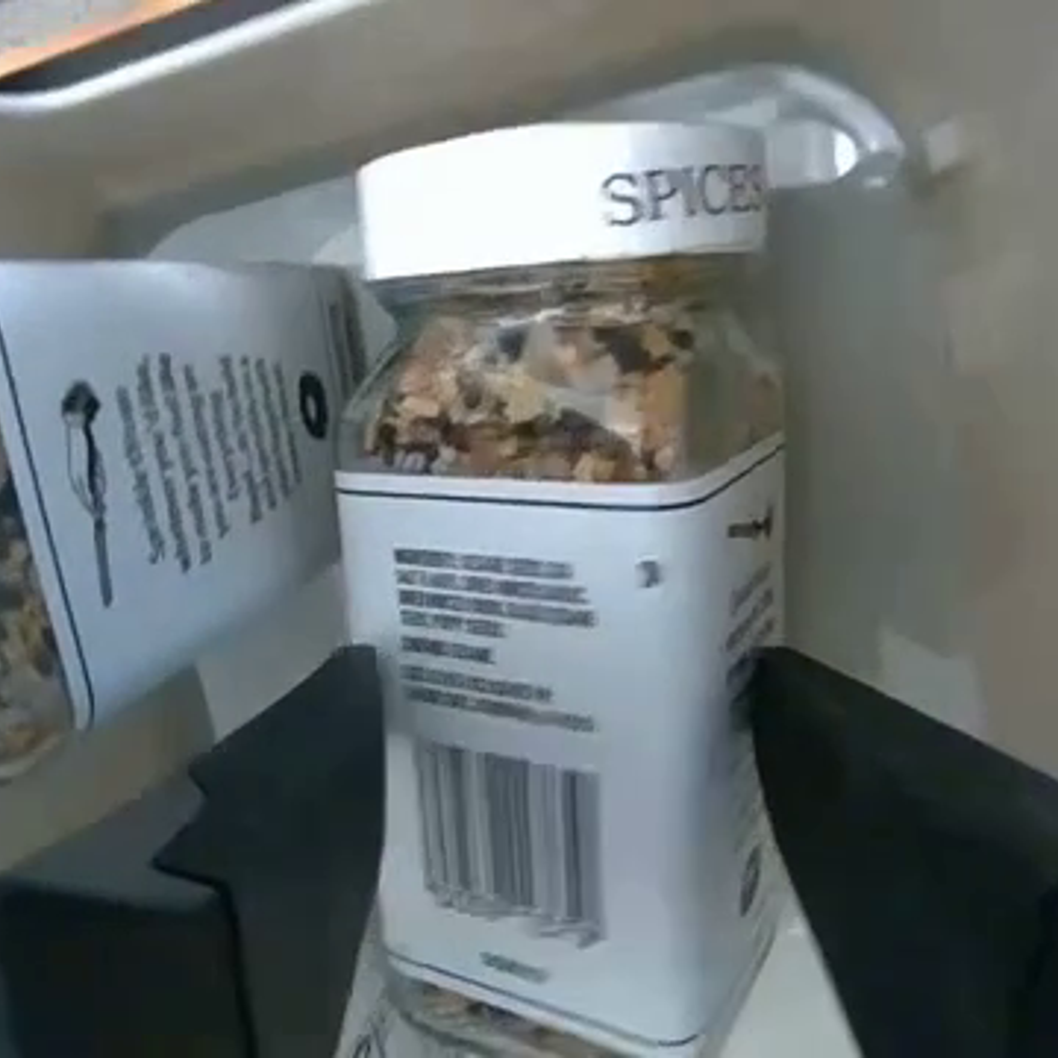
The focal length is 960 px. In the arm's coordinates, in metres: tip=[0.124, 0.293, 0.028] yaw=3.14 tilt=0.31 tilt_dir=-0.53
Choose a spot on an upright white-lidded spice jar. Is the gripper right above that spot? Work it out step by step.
Upright white-lidded spice jar: pixel (559, 559)
Spot straight below the gripper: (566, 704)
Gap right in the picture ~ 0.002 m
Gap up in the picture ~ 0.020 m
Picture right, in the arm's axes = (cos(yaw), sin(yaw)) = (cos(3.14), sin(3.14)) = (-1.000, 0.002)
Picture up, in the arm's axes = (-sin(yaw), cos(yaw)) = (-0.002, -1.000)
Move = gap right * picture right + gap up * picture up = 0.002 * (-1.000, 0.002) + 0.020 * (-0.002, -1.000) = (-0.002, -0.020) m
New position = tip + move = (0.124, 0.293) + (-0.002, -0.020) = (0.122, 0.273) m
Distance to move = sqrt((-0.002)**2 + (-0.020)**2) = 0.02010 m
Lined up (within 0.02 m)? 0.02010 >= 0.02, so no
